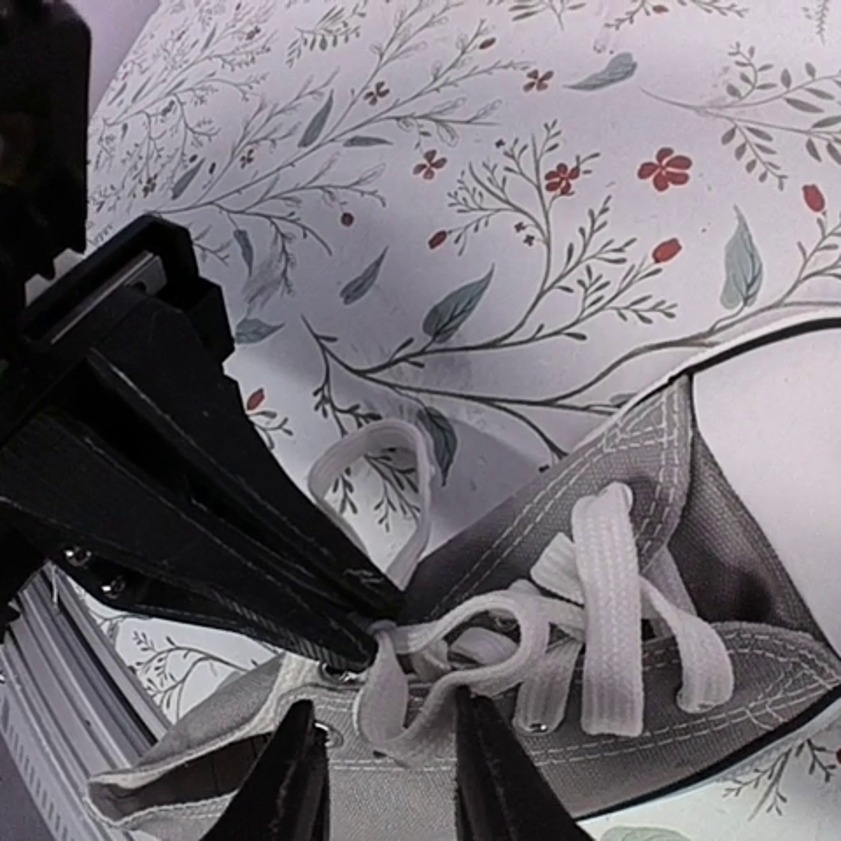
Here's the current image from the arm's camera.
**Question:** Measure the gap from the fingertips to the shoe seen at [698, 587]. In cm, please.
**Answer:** 6.3

